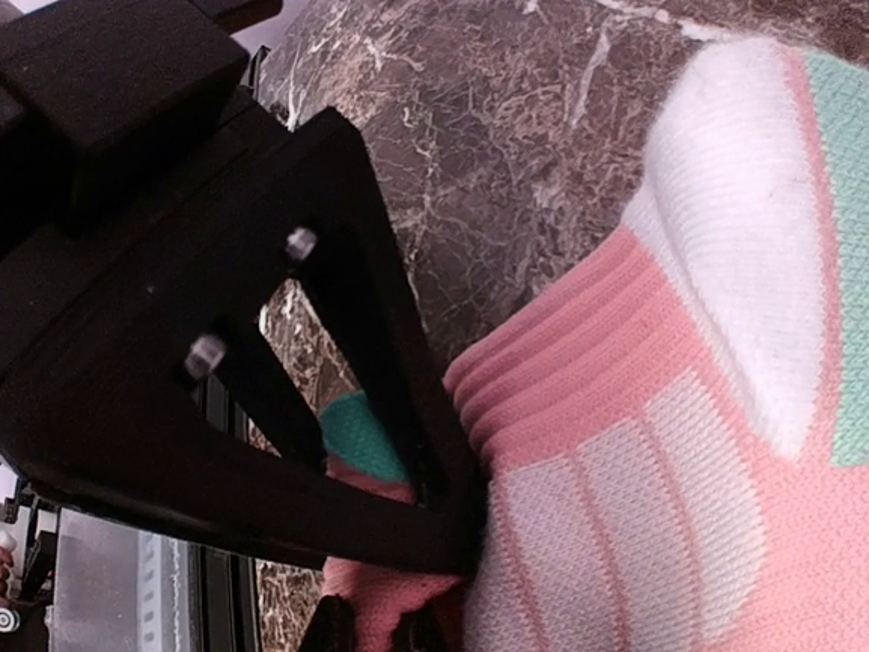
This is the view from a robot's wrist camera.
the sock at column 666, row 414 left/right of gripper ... right
